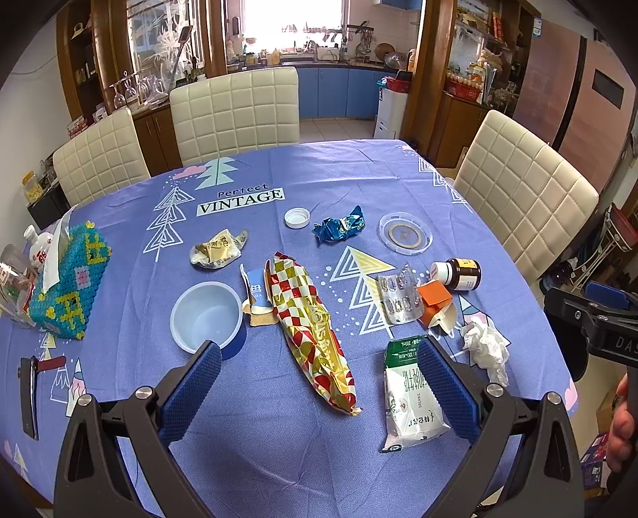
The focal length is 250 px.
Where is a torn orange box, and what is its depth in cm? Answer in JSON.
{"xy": [437, 303], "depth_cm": 27.4}
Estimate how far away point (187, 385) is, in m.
0.076
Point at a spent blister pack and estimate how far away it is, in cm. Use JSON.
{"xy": [399, 297], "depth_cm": 30.9}
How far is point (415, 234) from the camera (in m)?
0.384
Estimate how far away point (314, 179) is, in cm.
47.1
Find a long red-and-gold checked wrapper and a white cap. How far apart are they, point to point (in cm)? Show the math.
Long red-and-gold checked wrapper: pixel (315, 335), depth ≈ 26.2 cm
White cap: pixel (297, 217), depth ≈ 39.1 cm
Difference across the image ≈ 16.0 cm
Depth difference = 39.1 − 26.2 = 12.9 cm
Distance = √(difference across the image² + depth difference²) = √(16.0² + 12.9²) = 20.6 cm
